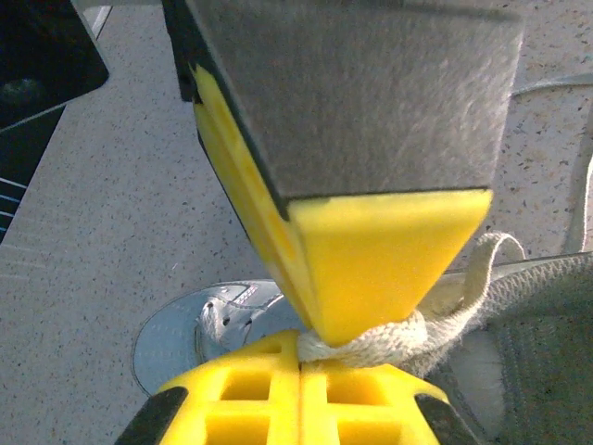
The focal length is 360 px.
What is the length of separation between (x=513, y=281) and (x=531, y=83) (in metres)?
0.15

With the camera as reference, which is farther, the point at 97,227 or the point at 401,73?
the point at 97,227

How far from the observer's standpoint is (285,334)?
88mm

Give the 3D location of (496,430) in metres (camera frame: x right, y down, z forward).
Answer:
(0.078, 0.082, 0.140)

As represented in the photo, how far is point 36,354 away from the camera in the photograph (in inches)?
13.04

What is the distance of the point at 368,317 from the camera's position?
2.64 inches

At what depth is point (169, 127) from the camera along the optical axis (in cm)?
33.1

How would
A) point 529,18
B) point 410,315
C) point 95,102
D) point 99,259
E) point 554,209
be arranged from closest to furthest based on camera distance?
1. point 410,315
2. point 554,209
3. point 529,18
4. point 99,259
5. point 95,102

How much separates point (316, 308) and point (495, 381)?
11.9 centimetres

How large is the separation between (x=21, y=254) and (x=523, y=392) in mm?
467

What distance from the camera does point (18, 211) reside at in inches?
16.65

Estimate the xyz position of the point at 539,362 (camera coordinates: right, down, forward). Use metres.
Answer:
(0.095, 0.055, 0.139)

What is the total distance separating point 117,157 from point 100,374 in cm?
20.1

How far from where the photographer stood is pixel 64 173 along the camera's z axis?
1.306 ft

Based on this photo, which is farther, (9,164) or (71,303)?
(9,164)

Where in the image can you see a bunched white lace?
(389,346)

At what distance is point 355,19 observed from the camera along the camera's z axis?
43 millimetres

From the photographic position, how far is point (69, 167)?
395 millimetres
